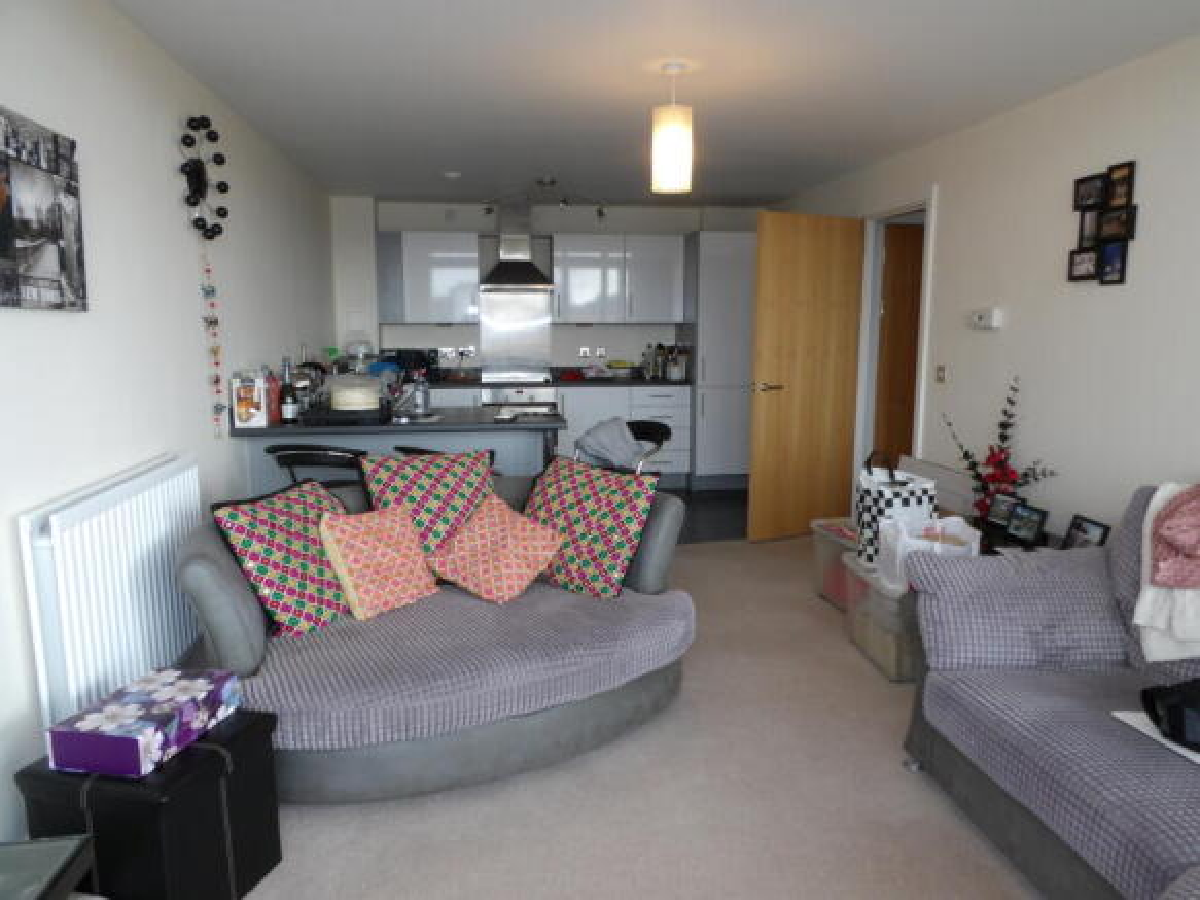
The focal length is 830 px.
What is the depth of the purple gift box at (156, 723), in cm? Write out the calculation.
Edge pixels: (61, 772), (235, 675)
Actual span ≈ 48.4 cm
Apparent span = √((235 - 61)² + (772 - 675)²) = 199 px
Depth = focal length · actual span / apparent span = 830 · 48.4 / 199 = 201.9 cm
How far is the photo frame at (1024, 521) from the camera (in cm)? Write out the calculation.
Edge pixels: (1034, 506), (1019, 542)
Actual span ≈ 17.0 cm
Apparent span = √((1034 - 1019)² + (542 - 506)²) = 39 px
Depth = focal length · actual span / apparent span = 830 · 17.0 / 39 = 361.8 cm
